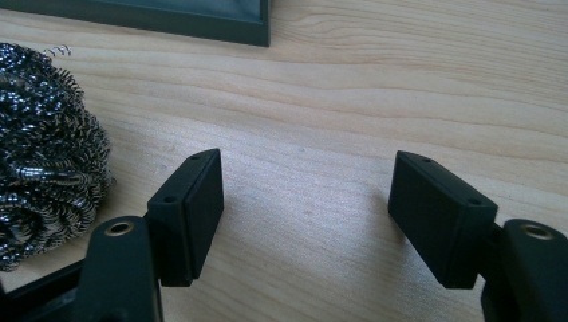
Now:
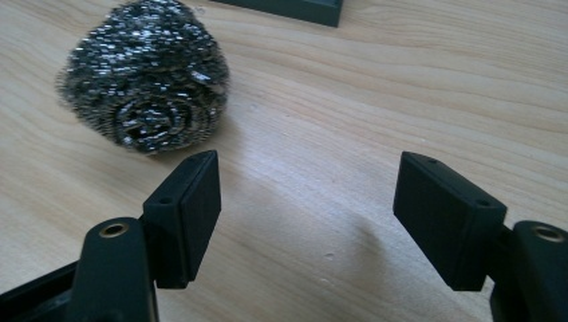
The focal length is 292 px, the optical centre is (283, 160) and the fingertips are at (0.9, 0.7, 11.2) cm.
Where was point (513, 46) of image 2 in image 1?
[474, 52]
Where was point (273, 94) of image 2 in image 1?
[187, 145]
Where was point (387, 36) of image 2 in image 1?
[329, 53]
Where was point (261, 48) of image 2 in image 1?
[175, 84]
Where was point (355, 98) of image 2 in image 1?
[292, 140]
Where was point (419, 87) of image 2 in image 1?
[371, 117]
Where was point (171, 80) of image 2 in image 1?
out of view
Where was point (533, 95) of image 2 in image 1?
[504, 113]
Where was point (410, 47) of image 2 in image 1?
[357, 64]
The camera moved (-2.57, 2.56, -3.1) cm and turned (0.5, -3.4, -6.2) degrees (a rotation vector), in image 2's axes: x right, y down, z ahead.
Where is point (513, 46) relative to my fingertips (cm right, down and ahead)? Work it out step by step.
Match in image 1: (474, 52)
Lens distortion: small
Without the rotation = (474, 52) rotated by (-0.5, 3.4, 6.2) degrees = (510, 73)
Disparity in y = 73 - 46 = 27 px
Pixels from centre = 73 - 160 = -87 px
Depth = (focal length · move down - pixels from centre · move ahead) / disparity = (292 · 2.56 - (-87) · (-3.1)) / 27 = (747.52 - 269.7) / 27 = 477.82 / 27 = 17.7 cm
Right of the camera ≈ 14.1 cm
Down from the camera ≈ -7.0 cm
From the fingertips = (right, down, depth) - fingertips = (14.1, -7.0, 17.7) - (0.9, 0.7, 11.2) = (13.2, -7.7, 6.5) cm
Is that point where the fingertips would close? no
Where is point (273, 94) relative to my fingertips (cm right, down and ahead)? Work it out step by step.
Match in image 1: (187, 145)
Lens distortion: small
Without the rotation = (187, 145) rotated by (-0.5, 3.4, 6.2) degrees = (208, 139)
Disparity in x = 208 - 273 = -65 px
Pixels from centre = 208 - 283 = -75 px
Depth = (focal length · move right - pixels from centre · move ahead) / disparity = (292 · (-2.57) - (-75) · (-3.1)) / (-65) = (-750.44 - 232.5) / (-65) = -982.94 / (-65) = 15.1 cm
Right of the camera = (x - centre x) · depth / focal length = (273 - 283) · 15.1 / 292 = -0.5 cm
Down from the camera = (y - centre y) · depth / focal length = (94 - 160) · 15.1 / 292 = -3.4 cm
From the fingertips = (right, down, depth) - fingertips = (-0.5, -3.4, 15.1) - (0.9, 0.7, 11.2) = (-1.4, -4.1, 3.9) cm
Is that point where the fingertips would close? no
